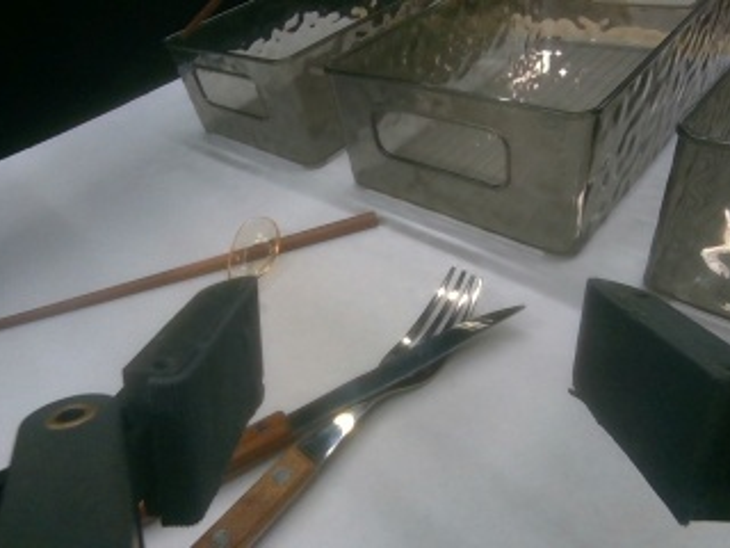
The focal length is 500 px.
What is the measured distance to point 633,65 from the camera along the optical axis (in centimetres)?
37.1

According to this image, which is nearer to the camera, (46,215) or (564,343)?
(564,343)

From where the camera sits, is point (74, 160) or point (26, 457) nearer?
point (26, 457)

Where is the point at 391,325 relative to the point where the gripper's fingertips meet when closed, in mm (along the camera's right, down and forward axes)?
(2, 17, 119)

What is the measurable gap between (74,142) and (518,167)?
1.392 ft

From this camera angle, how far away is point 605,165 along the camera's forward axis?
0.721ft

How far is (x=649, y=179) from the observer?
0.272 metres

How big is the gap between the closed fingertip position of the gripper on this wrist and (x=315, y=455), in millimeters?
94

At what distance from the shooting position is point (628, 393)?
0.272 feet

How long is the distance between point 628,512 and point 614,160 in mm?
150

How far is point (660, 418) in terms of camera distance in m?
0.075

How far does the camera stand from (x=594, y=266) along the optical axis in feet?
0.768

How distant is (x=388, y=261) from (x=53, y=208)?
0.904 feet

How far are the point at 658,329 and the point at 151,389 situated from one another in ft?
0.244

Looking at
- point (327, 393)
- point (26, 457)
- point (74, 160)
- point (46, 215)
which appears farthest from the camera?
point (74, 160)

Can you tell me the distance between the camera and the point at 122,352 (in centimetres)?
25.2

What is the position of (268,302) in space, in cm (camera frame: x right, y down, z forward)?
(-5.0, 1.5, 25.9)

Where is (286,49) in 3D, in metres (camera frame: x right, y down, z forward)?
(-0.074, -0.211, 0.466)

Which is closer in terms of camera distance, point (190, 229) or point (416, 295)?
point (416, 295)

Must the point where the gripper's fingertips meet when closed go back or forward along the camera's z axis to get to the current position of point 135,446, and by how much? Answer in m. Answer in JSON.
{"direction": "back", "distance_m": 0.047}

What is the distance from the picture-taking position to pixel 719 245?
179 mm

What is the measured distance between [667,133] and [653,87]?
64 mm

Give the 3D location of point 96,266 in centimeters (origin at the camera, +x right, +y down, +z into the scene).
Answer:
(-16.7, -0.5, 31.2)

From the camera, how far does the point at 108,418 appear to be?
6.3cm

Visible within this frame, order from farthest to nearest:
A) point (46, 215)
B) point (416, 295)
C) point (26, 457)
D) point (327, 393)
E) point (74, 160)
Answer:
point (74, 160) → point (46, 215) → point (416, 295) → point (327, 393) → point (26, 457)

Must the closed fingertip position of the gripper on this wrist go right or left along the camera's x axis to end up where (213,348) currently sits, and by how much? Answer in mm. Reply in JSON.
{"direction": "left", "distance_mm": 33}

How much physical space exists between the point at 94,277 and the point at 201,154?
5.54 inches
